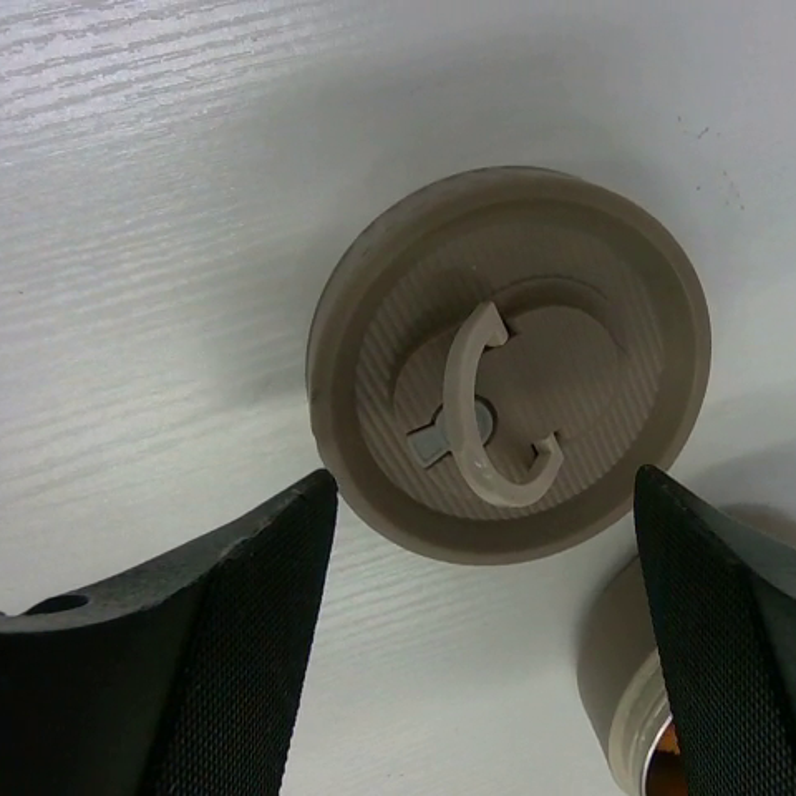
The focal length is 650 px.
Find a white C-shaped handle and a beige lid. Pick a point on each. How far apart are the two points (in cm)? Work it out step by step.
White C-shaped handle: at (481, 332), depth ≈ 16.4 cm
Beige lid: at (511, 349), depth ≈ 17.5 cm
Difference in the image plane ≈ 0.9 cm
Depth difference = 17.5 - 16.4 = 1.1 cm
Straight-line distance = sqrt(difference in the image plane^2 + depth difference^2) = sqrt(0.9^2 + 1.1^2) = 1.4 cm
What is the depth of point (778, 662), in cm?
7.5
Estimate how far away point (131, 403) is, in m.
0.170
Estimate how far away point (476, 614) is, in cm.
23.1
